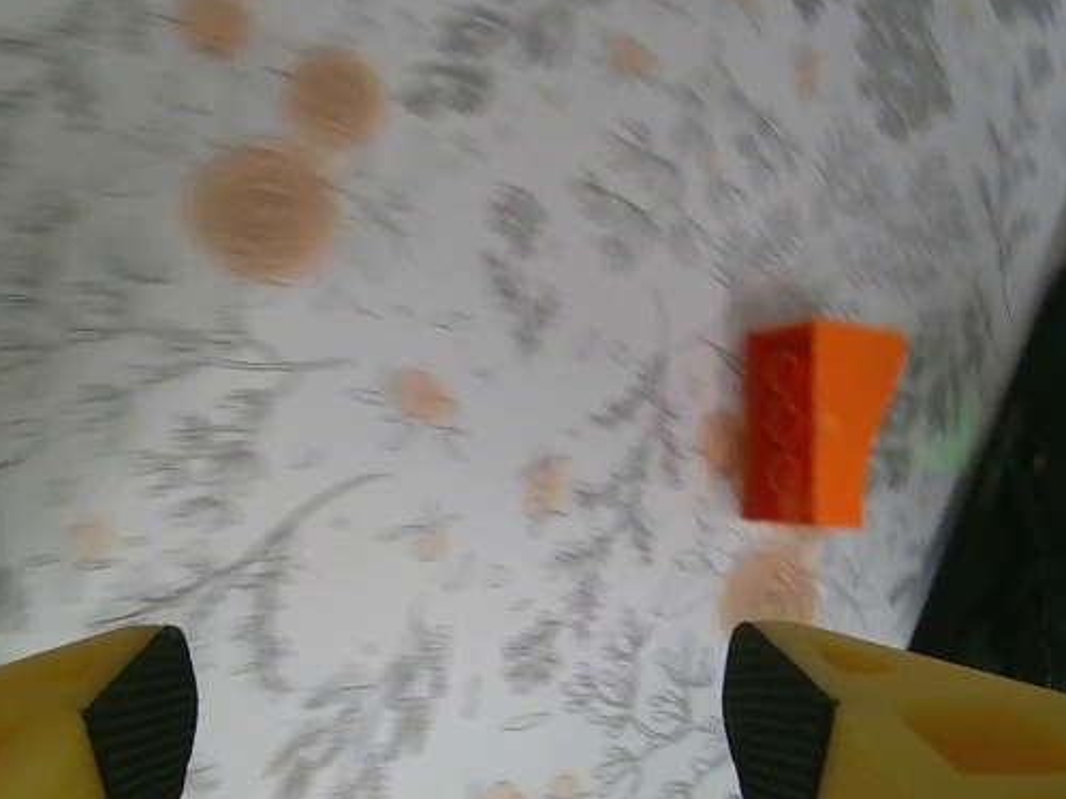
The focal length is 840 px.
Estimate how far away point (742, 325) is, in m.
0.282
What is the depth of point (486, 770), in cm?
23.0
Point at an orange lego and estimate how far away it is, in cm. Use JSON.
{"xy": [814, 421], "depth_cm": 25.0}
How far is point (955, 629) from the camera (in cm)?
29.1
